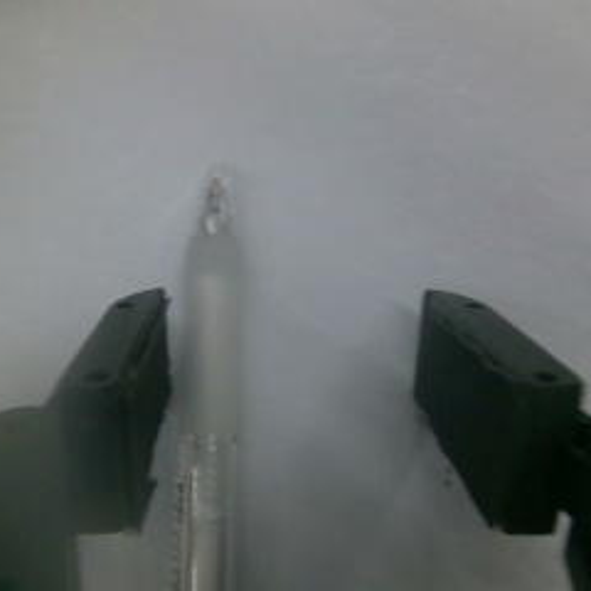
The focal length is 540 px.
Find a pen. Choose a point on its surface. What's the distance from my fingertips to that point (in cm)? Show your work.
Where the fingertips would meet: at (287, 326), depth ~ 11.2 cm
Pen: at (205, 506), depth ~ 9.9 cm
Ahead = object depth - fingertip depth = 9.9 - 11.2 = -1.3 cm
Right of the fingertips ~ -1.6 cm
Down from the fingertips ~ 3.3 cm
Straight-line distance = sqrt(ahead**2 + right**2 + down**2) = sqrt((-1.3)**2 + (-1.6)**2 + 3.3**2) = 3.9 cm
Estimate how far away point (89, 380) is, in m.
0.068
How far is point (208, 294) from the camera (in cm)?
11.3
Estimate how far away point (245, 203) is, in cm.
11.7
